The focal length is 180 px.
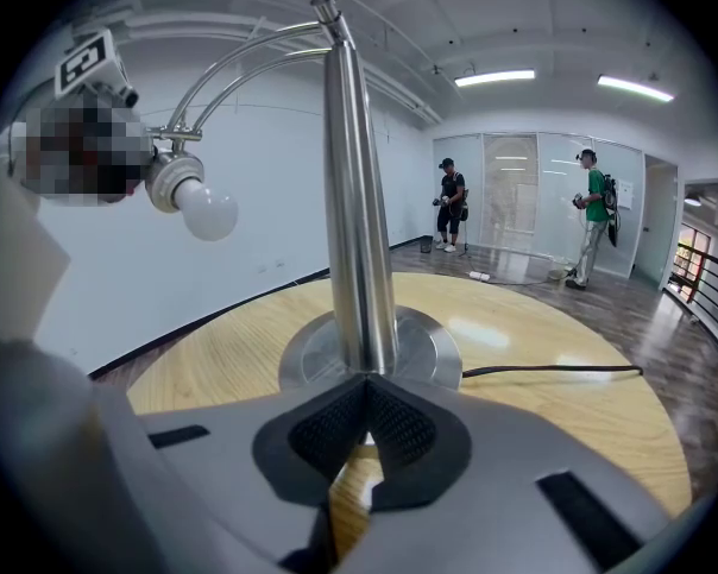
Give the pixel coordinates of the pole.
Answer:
[354,226]

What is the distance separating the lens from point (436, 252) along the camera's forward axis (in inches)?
126.88

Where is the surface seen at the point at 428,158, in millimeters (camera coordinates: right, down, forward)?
(1716, -3208, 3741)

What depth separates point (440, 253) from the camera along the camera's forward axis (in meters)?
3.110

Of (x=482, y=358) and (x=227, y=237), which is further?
(x=227, y=237)

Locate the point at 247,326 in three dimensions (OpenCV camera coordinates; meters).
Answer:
(-0.163, 0.057, 0.238)

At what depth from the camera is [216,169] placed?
1368mm

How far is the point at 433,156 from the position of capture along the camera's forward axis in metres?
3.633

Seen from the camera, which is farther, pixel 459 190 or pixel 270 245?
pixel 459 190

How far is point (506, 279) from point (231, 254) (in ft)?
10.767

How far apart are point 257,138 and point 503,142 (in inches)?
171.28

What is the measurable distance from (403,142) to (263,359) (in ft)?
14.444

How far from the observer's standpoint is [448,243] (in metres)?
3.360

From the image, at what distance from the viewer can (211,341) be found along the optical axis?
205 millimetres

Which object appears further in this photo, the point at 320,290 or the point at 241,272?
the point at 241,272

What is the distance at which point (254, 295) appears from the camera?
2.009 m

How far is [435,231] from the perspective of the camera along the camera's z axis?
439.3 centimetres

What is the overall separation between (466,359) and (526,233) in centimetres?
434.8
